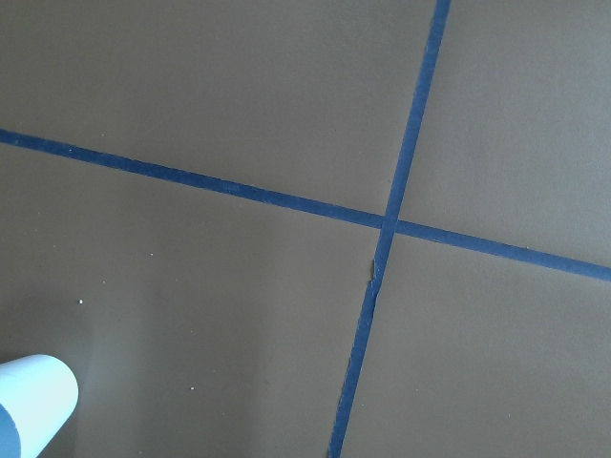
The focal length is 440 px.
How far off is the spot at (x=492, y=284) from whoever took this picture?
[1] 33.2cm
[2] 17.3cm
[1]
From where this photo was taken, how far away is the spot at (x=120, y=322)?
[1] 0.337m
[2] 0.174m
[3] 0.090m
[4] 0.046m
[1]
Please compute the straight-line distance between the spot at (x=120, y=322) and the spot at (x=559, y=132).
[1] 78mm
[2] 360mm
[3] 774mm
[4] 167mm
[2]
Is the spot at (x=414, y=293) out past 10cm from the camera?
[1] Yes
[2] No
[1]
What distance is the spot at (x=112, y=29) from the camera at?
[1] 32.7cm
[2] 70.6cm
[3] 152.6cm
[1]
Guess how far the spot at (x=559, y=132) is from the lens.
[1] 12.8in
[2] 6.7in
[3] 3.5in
[1]
